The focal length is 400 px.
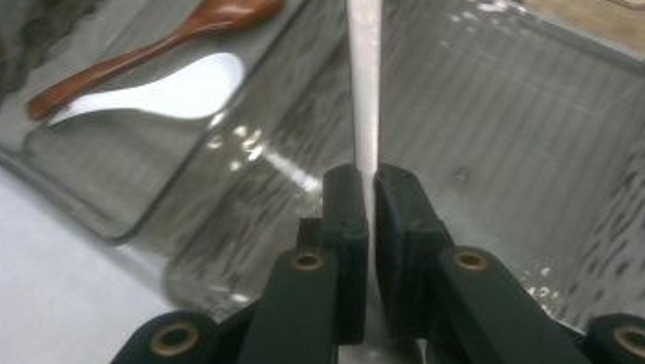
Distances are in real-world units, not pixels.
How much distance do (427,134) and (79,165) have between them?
0.718 feet

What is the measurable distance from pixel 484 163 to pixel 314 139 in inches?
4.04

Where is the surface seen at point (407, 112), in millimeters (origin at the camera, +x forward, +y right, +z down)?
(246, 53, -44)

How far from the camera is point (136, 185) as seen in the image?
246 millimetres

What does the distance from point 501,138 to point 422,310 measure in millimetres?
191

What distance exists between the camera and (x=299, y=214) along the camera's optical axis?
0.231 m

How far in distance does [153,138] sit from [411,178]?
0.687ft

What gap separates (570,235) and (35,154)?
0.329 m

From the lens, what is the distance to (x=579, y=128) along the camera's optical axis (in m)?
0.235

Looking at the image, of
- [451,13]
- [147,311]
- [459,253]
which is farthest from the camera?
[451,13]

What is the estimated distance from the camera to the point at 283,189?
0.237 m

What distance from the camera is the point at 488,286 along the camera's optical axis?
0.062 metres

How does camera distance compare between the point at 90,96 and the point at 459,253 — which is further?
the point at 90,96

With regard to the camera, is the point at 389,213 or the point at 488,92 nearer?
the point at 389,213

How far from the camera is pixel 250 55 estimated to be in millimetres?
269

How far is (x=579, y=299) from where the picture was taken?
0.632ft

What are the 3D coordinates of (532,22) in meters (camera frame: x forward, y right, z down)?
(0.259, 0.141, -0.107)

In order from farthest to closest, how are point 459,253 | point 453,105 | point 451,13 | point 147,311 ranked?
point 451,13 → point 453,105 → point 147,311 → point 459,253

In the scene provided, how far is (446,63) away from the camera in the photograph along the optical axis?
25.6cm

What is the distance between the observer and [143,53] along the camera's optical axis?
25.8 cm

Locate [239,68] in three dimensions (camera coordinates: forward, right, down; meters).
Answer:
(0.233, -0.049, -0.067)

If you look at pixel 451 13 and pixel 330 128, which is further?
pixel 451 13

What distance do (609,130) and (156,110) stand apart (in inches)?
10.77
